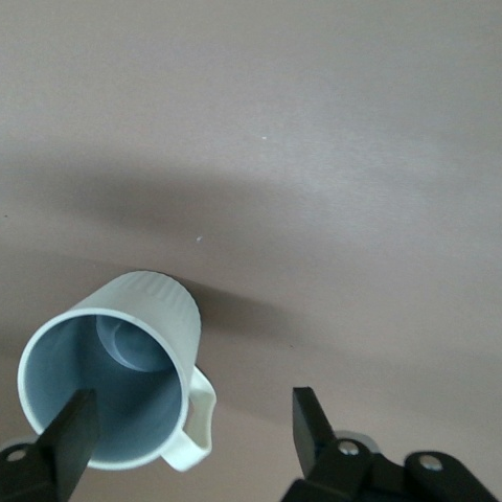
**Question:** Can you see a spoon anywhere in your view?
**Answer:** No, I can't see a spoon.

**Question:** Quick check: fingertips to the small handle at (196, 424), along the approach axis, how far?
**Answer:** Around 123 millimetres.

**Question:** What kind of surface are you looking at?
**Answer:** A plain, smooth beige-grey surface

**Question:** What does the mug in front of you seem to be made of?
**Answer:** It seems to be made of glazed ceramic, though it could be plastic.

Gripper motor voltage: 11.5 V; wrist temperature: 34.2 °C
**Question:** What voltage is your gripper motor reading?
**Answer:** 11.5 V

